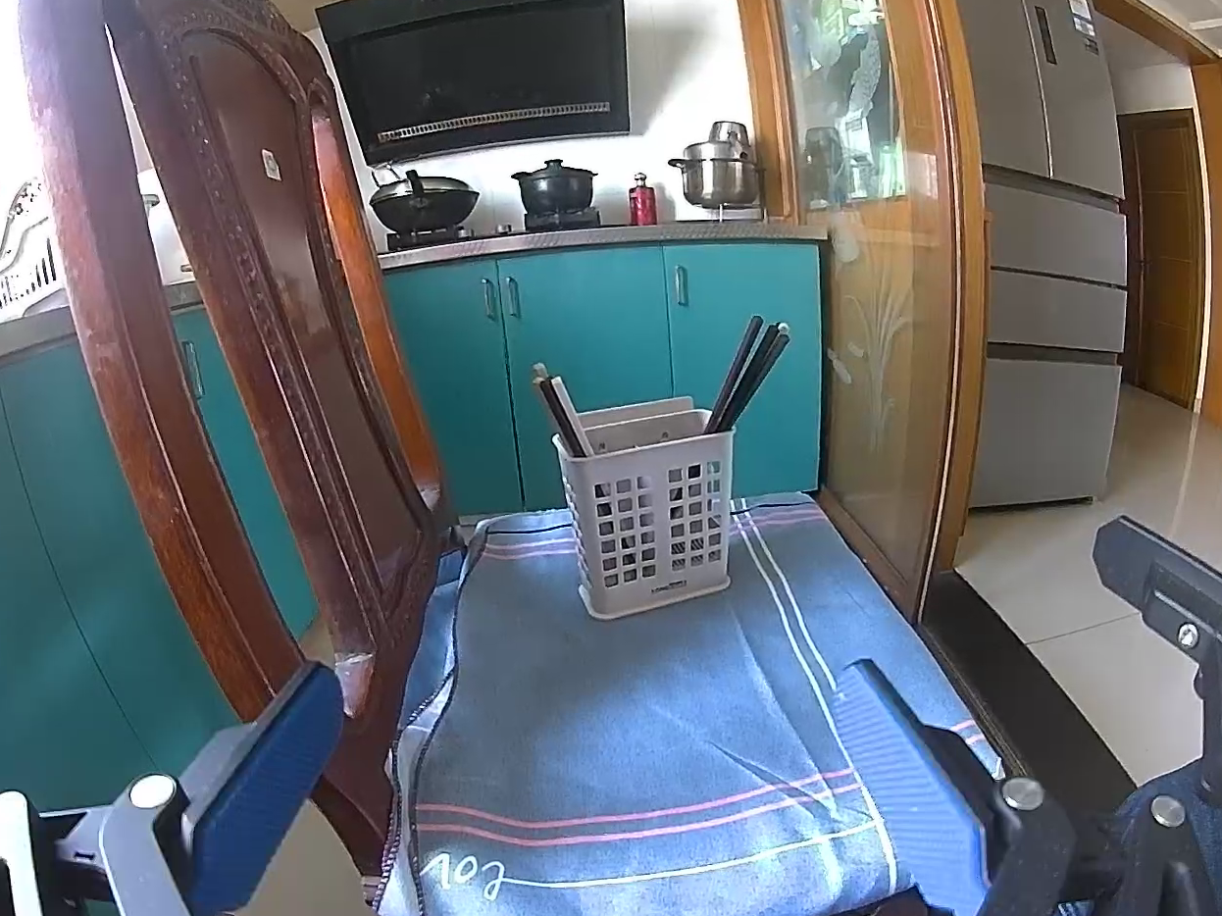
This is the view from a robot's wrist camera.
Operator: For a 0.3 meters opening, is the basket at pixel (651, 496) narrow enough?
Robot: yes
Operator: Depth-wise, which is further back, the blue cloth at pixel (646, 784) or the basket at pixel (651, 496)?
Robot: the basket
